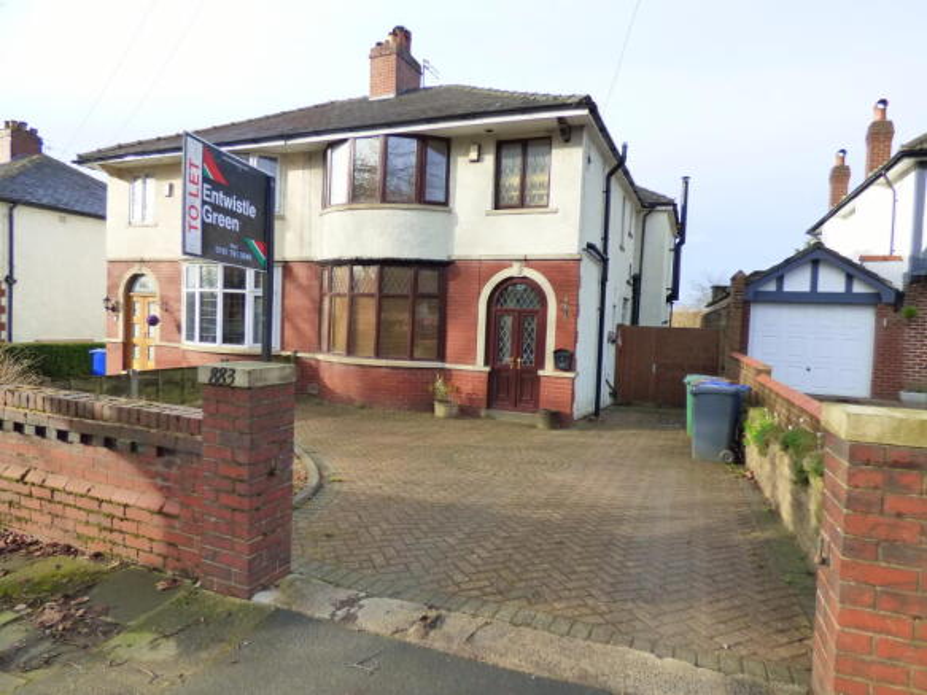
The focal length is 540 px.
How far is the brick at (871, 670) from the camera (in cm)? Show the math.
Edges: (837, 672), (916, 671)
Physical span ≈ 29.5 cm
Span in pixels = √((916 - 837)² + (672 - 671)²) = 79 px
Depth = focal length · physical span / span in pixels = 540 · 29.5 / 79 = 201.6 cm
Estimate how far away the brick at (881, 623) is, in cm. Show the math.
Edges: (840, 616), (922, 623)
Physical span ≈ 30.4 cm
Span in pixels = √((922 - 840)² + (623 - 616)²) = 82 px
Depth = focal length · physical span / span in pixels = 540 · 30.4 / 82 = 200.2 cm
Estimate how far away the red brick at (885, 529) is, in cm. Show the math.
Edges: (844, 526), (926, 530)
Physical span ≈ 30.2 cm
Span in pixels = √((926 - 844)² + (530 - 526)²) = 82 px
Depth = focal length · physical span / span in pixels = 540 · 30.2 / 82 = 198.9 cm
